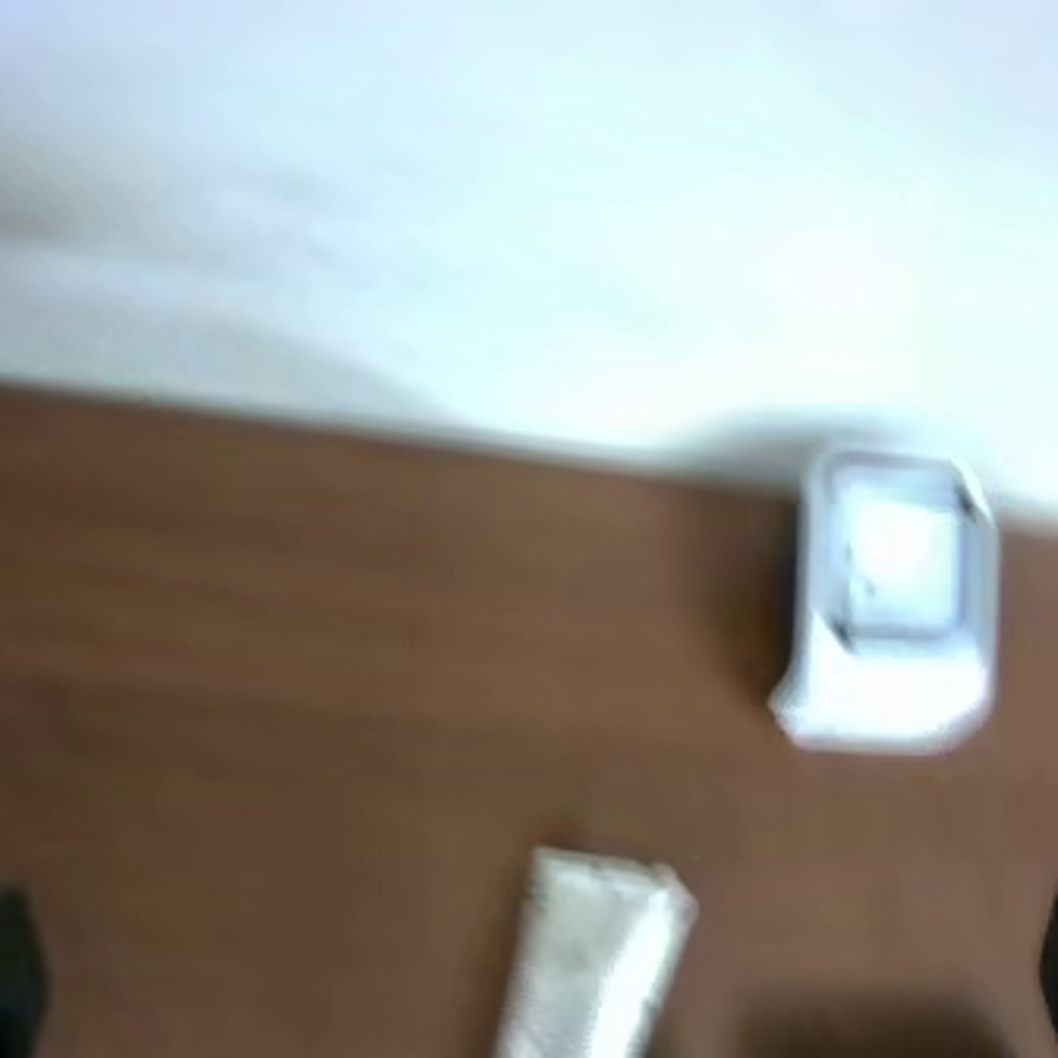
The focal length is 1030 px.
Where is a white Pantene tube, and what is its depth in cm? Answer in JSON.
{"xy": [606, 924], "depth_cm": 42.8}
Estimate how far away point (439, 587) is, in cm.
52.1
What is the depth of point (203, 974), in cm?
43.6
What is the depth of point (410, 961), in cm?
45.1
